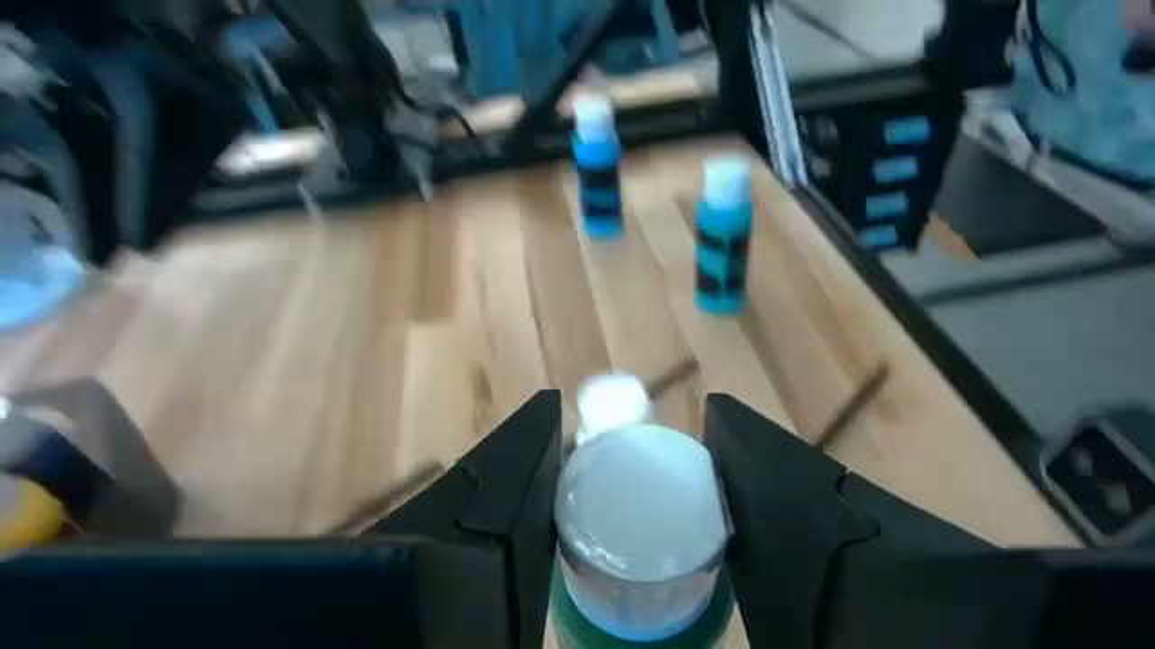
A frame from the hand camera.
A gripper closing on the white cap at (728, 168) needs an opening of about 26mm.
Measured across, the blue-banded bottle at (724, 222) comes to 31mm.
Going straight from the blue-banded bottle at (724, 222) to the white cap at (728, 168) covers 31mm.
